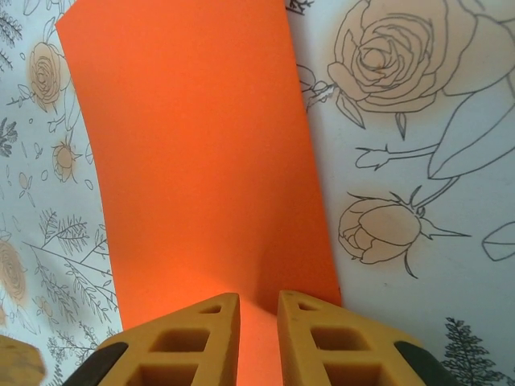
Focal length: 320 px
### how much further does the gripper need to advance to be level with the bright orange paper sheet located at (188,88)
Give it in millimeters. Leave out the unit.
32

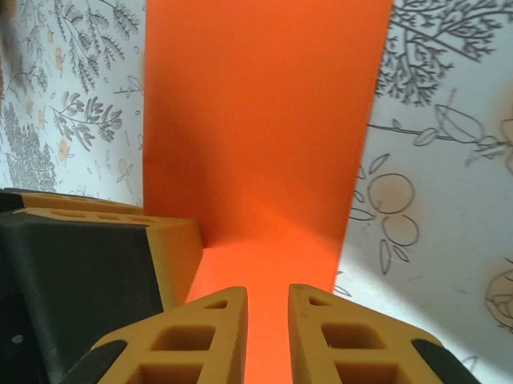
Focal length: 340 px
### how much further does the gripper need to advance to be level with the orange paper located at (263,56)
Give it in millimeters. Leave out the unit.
49

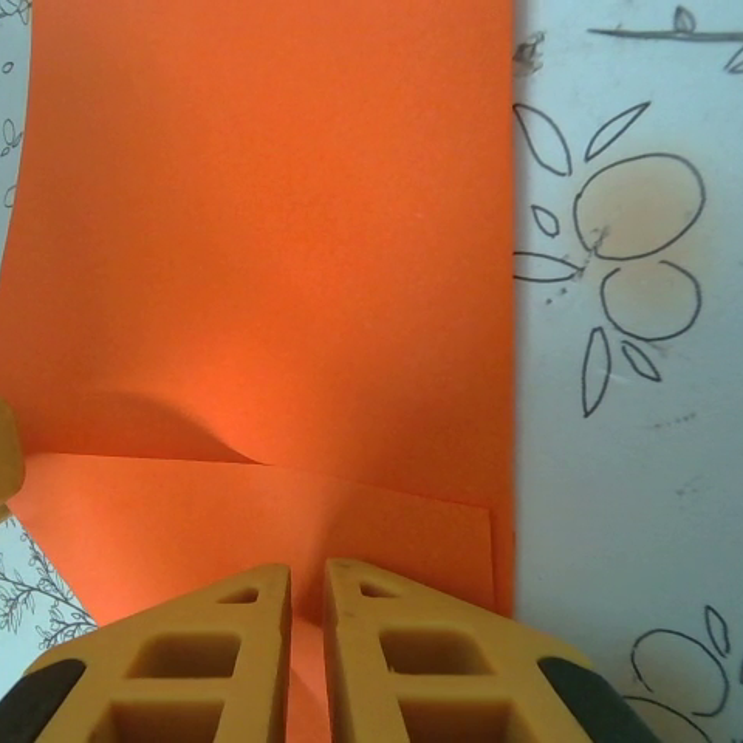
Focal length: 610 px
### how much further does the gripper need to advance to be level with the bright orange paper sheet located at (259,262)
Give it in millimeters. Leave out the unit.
25

